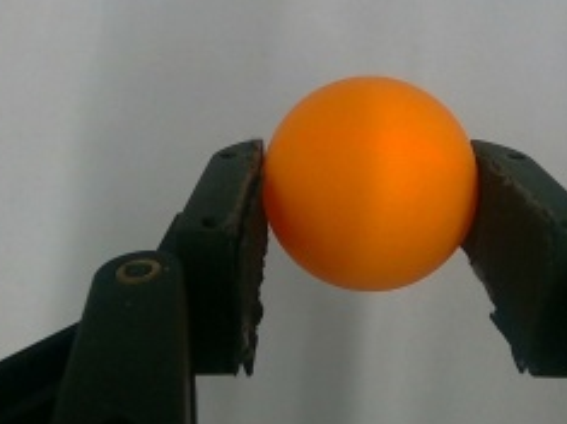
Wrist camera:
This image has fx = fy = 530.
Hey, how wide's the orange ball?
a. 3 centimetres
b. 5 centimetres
a.
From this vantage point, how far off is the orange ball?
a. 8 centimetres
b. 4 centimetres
a.
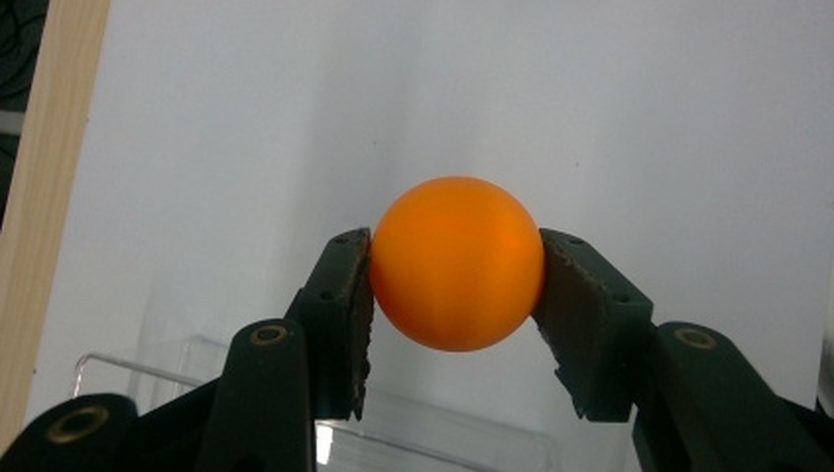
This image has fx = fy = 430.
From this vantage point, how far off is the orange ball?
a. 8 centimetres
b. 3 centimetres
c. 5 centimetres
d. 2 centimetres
a.
